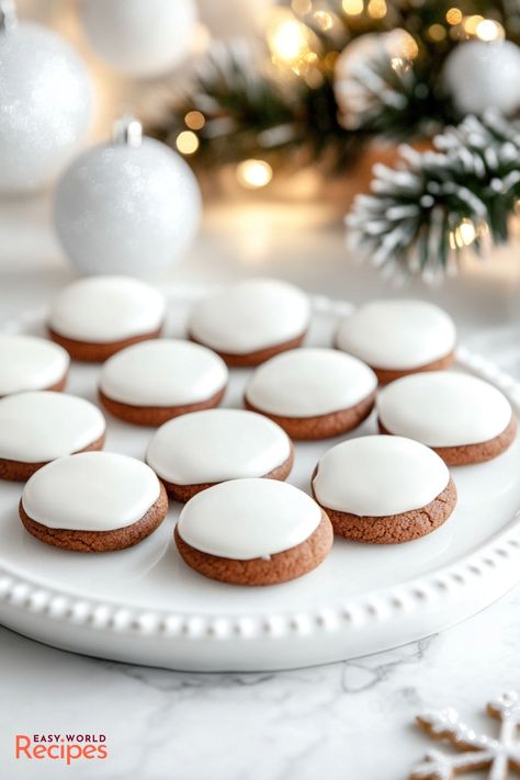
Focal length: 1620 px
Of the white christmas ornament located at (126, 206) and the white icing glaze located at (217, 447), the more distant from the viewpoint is the white christmas ornament.
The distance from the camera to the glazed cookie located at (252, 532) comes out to 0.600 m.
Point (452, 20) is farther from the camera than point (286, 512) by 0.278 m.
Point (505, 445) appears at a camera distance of 0.678 m.
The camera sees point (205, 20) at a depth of 0.985 m.
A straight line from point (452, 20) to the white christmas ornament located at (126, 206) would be 0.217 m long.
